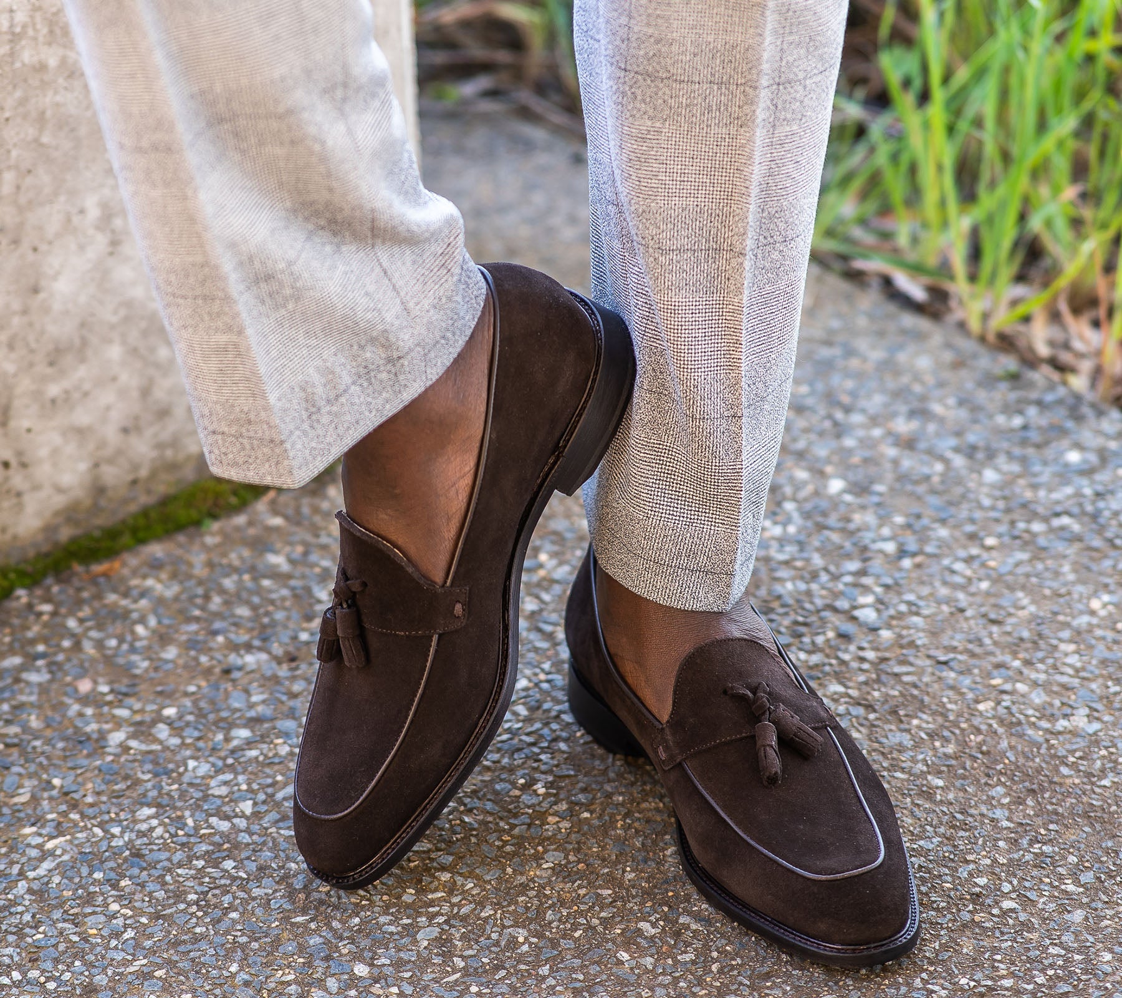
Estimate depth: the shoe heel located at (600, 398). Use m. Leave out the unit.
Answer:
0.746
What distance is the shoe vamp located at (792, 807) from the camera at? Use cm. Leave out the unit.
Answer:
72.2
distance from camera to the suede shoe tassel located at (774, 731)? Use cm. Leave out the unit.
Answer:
72.9
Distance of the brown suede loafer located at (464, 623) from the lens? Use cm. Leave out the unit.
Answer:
73.5
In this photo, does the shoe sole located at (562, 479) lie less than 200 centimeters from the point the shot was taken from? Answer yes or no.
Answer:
Yes.
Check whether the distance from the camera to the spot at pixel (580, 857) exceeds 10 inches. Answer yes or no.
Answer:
Yes.
